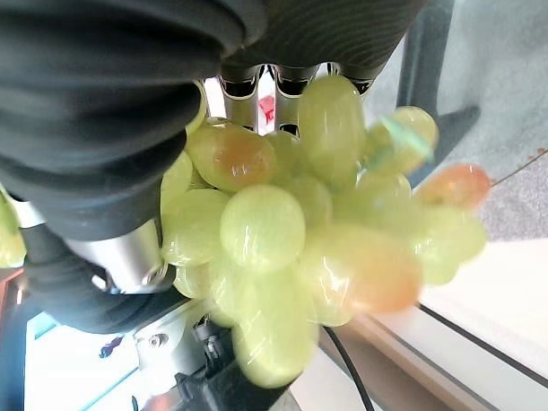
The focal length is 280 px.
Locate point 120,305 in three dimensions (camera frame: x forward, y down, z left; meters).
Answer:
(0.103, 0.038, 0.057)

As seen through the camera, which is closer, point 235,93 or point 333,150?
point 333,150

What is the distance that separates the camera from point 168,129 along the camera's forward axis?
0.058 meters

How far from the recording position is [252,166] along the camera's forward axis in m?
0.084

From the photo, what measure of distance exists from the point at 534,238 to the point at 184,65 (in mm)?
1097

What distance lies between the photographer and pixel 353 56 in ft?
0.254

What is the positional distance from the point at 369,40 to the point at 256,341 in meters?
0.080

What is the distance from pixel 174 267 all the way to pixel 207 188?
0.031m

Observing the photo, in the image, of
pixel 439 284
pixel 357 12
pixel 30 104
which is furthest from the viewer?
pixel 439 284

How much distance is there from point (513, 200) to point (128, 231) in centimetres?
103.7

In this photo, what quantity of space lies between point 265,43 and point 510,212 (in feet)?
3.414

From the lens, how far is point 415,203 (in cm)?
8.2

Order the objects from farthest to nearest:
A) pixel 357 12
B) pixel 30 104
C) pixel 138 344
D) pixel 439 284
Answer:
1. pixel 138 344
2. pixel 439 284
3. pixel 357 12
4. pixel 30 104

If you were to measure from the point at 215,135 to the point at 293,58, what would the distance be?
3.0 centimetres

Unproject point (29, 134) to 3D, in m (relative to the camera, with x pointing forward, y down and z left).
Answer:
(0.045, -0.012, 0.040)

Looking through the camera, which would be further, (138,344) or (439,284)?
(138,344)

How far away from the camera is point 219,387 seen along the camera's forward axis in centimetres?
11.3

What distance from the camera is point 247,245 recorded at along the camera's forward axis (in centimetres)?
6.7

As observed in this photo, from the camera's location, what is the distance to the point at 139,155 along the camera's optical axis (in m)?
0.057

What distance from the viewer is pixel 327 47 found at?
73mm

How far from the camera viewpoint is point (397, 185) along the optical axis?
81mm

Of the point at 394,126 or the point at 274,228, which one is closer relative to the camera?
the point at 274,228

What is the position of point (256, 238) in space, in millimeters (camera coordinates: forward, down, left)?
(67, 8, 4)
